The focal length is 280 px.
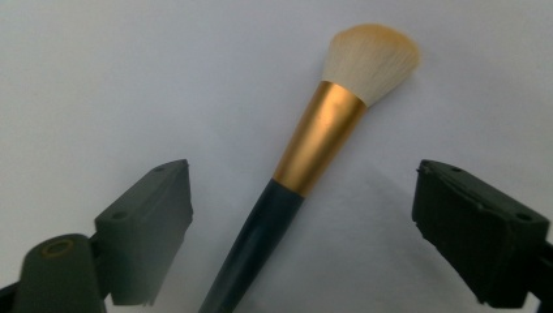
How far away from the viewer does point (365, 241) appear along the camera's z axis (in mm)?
124

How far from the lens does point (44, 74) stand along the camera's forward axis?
0.150 meters

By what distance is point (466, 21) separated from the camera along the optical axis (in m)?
0.126

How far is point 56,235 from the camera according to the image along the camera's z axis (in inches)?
5.57

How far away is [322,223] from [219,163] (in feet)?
0.181

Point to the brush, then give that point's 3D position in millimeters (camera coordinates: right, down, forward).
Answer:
[320,137], at (18, -7, 115)

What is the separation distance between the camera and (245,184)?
0.132 meters

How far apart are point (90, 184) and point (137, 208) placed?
97 millimetres

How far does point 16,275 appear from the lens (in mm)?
134

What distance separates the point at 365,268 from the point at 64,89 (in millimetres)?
174

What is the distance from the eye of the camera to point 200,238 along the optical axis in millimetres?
133

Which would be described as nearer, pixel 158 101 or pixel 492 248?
pixel 492 248

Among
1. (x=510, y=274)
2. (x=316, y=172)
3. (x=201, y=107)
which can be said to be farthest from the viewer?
(x=201, y=107)

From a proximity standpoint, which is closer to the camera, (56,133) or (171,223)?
(171,223)

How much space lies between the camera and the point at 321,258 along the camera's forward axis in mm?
125

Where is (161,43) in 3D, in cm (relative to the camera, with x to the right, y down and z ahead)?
(-5.8, -5.7, 14.4)

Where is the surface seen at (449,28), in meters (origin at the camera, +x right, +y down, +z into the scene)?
(0.078, -0.058, 0.127)

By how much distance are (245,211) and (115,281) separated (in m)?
0.070
